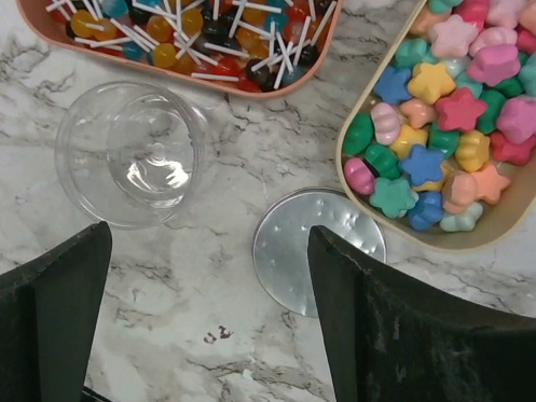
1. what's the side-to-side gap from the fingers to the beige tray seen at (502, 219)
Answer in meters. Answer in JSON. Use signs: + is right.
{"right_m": 0.155}
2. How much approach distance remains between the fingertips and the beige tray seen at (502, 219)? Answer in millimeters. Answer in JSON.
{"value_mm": 47}
